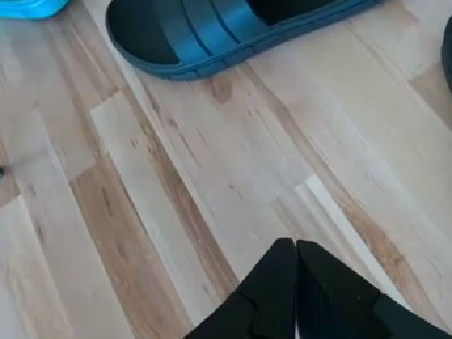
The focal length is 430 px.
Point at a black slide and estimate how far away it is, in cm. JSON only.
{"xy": [190, 24], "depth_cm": 31.5}
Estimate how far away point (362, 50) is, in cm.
32.8
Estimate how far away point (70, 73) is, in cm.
39.7
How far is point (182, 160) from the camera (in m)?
0.34
